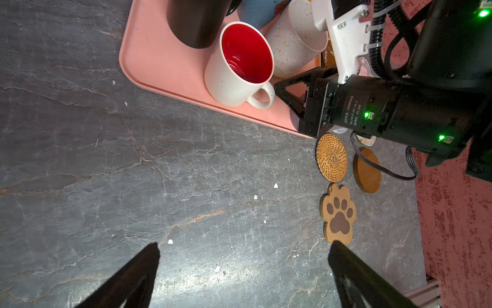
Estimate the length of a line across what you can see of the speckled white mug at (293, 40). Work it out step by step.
Real span ≈ 8.2 cm
Edge pixels: (277, 20), (309, 61)
Span in pixels = √((309 − 277)² + (61 − 20)²) = 52 px
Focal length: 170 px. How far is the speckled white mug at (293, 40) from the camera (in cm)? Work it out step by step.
Depth = focal length × real span ÷ span in pixels = 170 × 8.2 ÷ 52 = 26.8 cm
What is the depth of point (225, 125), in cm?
29.6
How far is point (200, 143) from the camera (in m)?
0.272
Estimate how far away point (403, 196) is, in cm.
55.0
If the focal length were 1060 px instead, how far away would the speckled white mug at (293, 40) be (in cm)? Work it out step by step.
Depth = focal length × real span ÷ span in pixels = 1060 × 8.2 ÷ 52 = 167.2 cm
